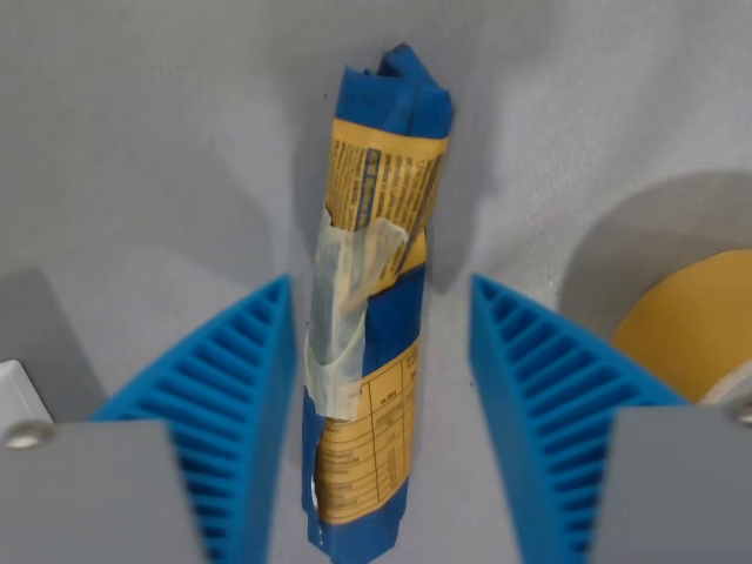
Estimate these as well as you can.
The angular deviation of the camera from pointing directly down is 24°.
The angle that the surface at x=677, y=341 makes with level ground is 88°.
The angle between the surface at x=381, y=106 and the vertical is 35°.
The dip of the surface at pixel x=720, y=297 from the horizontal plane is 89°.
